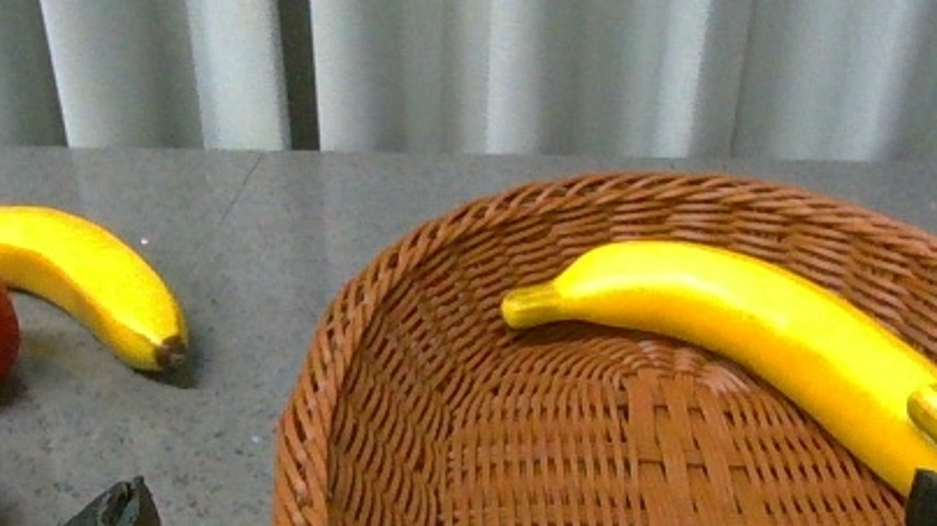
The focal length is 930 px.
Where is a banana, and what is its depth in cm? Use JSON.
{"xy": [52, 256], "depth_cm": 42.2}
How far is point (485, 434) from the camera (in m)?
0.344
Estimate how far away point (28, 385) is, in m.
0.389
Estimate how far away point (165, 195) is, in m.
0.565
